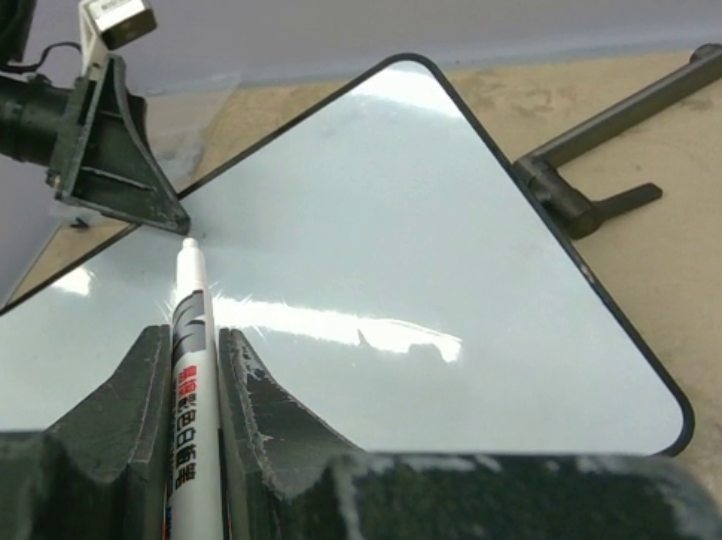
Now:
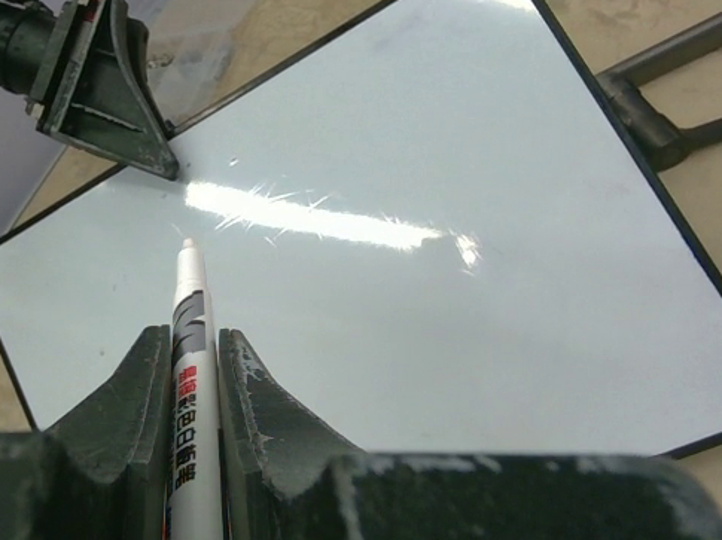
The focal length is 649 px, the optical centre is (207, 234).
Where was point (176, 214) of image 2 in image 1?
[154, 288]
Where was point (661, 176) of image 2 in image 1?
[577, 243]
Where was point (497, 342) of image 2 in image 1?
[445, 390]
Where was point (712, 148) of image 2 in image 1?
[620, 216]
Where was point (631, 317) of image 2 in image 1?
[558, 360]
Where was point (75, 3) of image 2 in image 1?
moved
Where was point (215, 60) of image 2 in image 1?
[187, 157]
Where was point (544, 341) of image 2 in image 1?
[485, 386]
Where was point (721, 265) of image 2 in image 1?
[637, 317]
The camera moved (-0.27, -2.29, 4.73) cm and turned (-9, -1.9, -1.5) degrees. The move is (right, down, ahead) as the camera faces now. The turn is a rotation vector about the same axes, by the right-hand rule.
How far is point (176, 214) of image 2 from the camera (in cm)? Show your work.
Match in image 1: (154, 288)
Lens distortion: small
Corrected for the turn = (154, 288) rotated by (9, 1.9, 1.5) degrees = (176, 185)
Parallax in y = 185 - 214 = -29 px
Pixels from centre = 185 - 234 = -49 px
Depth = (focal length · move down - pixels from centre · move ahead) / parallax = (649 · (-2.29) - (-49) · 4.73) / (-29) = (-1486.21 - (-231.77)) / (-29) = -1254.44 / (-29) = 43.3 cm
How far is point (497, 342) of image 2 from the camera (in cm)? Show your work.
Match in image 1: (445, 390)
Lens distortion: small
Corrected for the turn = (445, 390) rotated by (9, 1.9, 1.5) degrees = (460, 293)
Parallax in y = 293 - 342 = -49 px
Pixels from centre = 293 - 234 = 59 px
Depth = (focal length · move down - pixels from centre · move ahead) / parallax = (649 · (-2.29) - 59 · 4.73) / (-49) = (-1486.21 - 279.07) / (-49) = -1765.28 / (-49) = 36.0 cm
